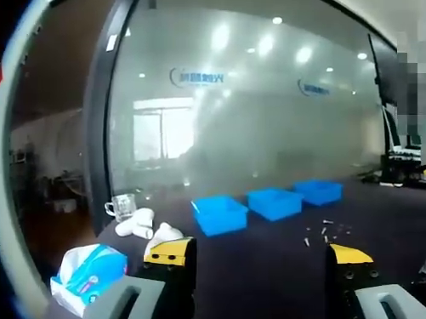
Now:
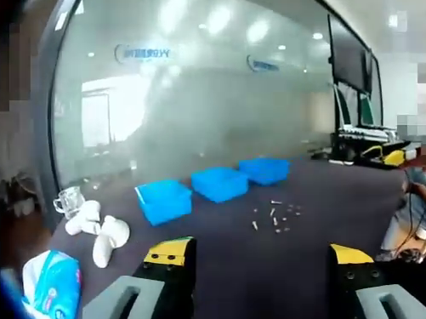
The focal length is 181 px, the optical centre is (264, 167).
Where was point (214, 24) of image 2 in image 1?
[263, 48]
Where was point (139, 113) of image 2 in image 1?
[196, 132]
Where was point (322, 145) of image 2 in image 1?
[373, 168]
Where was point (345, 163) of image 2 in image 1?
[395, 185]
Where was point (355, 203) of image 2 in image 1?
[402, 224]
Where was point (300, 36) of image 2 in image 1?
[346, 58]
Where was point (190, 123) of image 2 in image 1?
[246, 145]
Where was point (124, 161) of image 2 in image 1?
[177, 176]
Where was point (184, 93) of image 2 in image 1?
[239, 115]
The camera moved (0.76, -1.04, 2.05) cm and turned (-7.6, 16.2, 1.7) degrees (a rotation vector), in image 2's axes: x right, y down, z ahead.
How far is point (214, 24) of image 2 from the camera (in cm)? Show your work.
Same point in image 1: (263, 48)
Lens distortion: too large to triangulate
Estimated depth ≈ 63.8 cm
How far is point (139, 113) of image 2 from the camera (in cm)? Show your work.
Same point in image 1: (196, 132)
Lens distortion: too large to triangulate
Estimated depth ≈ 53.5 cm
